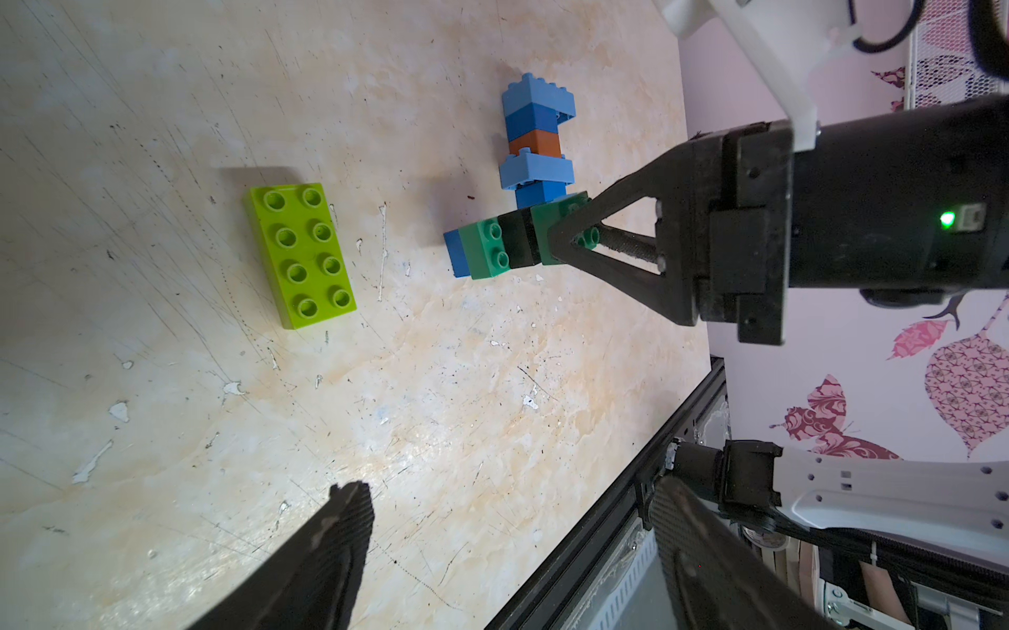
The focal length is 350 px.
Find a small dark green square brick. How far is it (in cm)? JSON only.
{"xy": [478, 234], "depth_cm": 20.4}
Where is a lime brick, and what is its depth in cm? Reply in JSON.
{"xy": [289, 211], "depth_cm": 16.6}
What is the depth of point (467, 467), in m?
0.259
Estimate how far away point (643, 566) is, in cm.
43.5
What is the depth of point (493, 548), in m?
0.273
